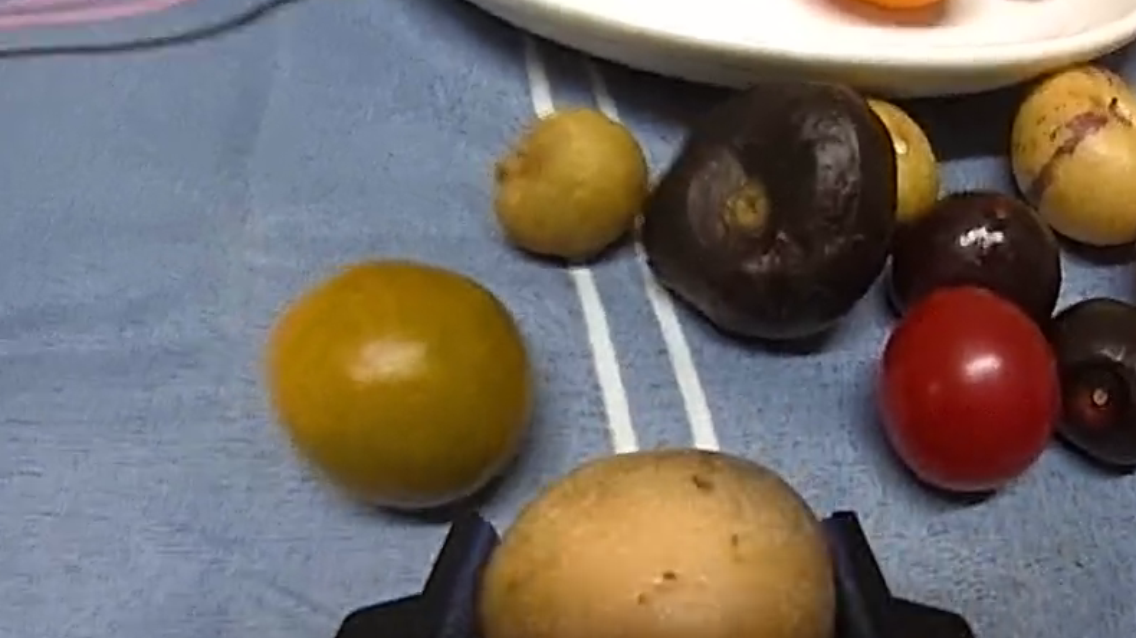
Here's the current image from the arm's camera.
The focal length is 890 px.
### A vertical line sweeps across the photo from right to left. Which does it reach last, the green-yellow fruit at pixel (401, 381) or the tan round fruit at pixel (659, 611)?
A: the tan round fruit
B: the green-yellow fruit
B

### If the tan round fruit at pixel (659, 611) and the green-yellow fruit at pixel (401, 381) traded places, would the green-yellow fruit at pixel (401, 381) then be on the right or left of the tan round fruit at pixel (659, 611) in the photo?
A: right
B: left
A

